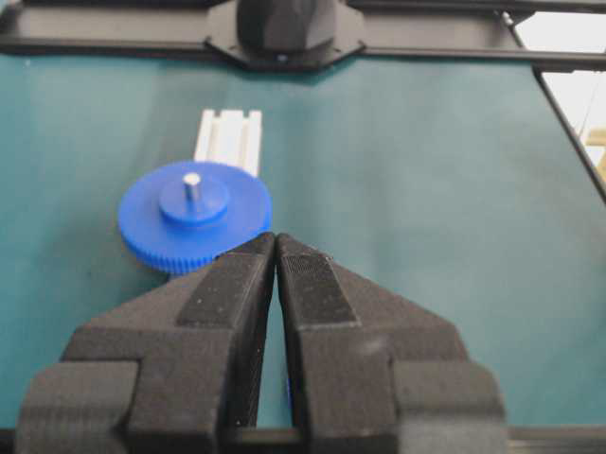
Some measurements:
Operator: What's the distance from my viewpoint to the spot at pixel x=393, y=340?
Robot: 8.8 centimetres
Operator: Please tell me the depth of the spot at pixel x=152, y=399 as seen from the camera.
Robot: 7.6 centimetres
Operator: In this image, which is closer: the spot at pixel x=199, y=440 or the spot at pixel x=421, y=64?
Robot: The spot at pixel x=199, y=440
